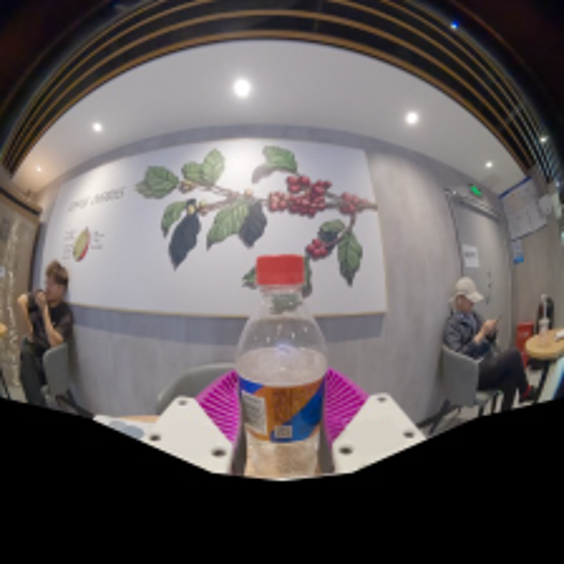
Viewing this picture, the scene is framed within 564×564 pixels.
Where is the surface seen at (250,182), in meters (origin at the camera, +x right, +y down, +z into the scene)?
(-0.202, -0.629, 1.302)

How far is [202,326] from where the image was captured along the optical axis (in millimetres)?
1211

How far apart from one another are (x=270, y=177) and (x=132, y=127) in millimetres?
1327

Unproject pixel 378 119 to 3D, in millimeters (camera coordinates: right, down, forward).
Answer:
(799, -1334, 1307)

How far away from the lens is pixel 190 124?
4.292ft

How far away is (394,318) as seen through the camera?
4.344 feet

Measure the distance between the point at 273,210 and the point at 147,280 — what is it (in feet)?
2.909

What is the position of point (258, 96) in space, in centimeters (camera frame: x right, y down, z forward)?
(-17.3, -131.7, 114.6)

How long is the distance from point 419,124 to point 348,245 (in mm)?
1395

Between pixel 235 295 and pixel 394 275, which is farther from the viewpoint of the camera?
pixel 394 275

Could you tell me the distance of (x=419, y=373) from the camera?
4.287 feet

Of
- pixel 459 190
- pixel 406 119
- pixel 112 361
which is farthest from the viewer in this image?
pixel 459 190

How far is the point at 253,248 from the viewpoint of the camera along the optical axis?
1.248 metres

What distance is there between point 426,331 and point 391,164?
4.502 ft

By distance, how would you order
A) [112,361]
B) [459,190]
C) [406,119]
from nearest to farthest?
[112,361] < [406,119] < [459,190]

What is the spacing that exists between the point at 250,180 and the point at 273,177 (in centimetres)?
14.8

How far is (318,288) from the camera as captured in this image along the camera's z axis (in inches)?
49.41

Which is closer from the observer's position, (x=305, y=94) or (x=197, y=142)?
(x=305, y=94)

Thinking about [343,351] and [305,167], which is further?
[305,167]

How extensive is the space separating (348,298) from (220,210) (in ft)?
3.074

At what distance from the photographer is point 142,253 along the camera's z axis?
117.8 cm

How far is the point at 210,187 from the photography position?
1.272 meters

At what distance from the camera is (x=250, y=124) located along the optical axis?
139.8cm
